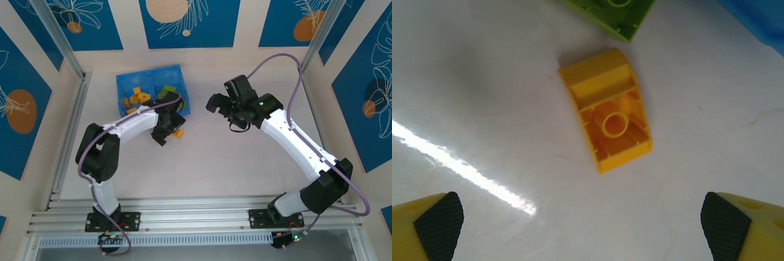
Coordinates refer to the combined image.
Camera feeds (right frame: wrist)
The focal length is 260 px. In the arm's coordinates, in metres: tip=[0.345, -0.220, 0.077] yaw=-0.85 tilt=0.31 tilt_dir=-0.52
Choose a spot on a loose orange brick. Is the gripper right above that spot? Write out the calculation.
Loose orange brick: pixel (609, 116)
Where the gripper would land: (548, 136)
Offset right in the picture: about 0.027 m
Offset up in the picture: about 0.017 m
Picture right, in the arm's axes = (cos(yaw), sin(yaw)) = (cos(-0.85), sin(-0.85)) = (0.660, -0.751)
Picture up, in the arm's axes = (-sin(yaw), cos(yaw)) = (0.751, 0.660)
Move = offset right * picture right + offset up * picture up = 0.027 * (0.660, -0.751) + 0.017 * (0.751, 0.660) = (0.031, -0.009) m
New position = tip + move = (0.345, -0.220) + (0.031, -0.009) = (0.376, -0.229) m
Length of the move = sqrt(0.031^2 + (-0.009)^2) = 0.032 m
Lined up (within 0.02 m)? 0.032 >= 0.02, so no
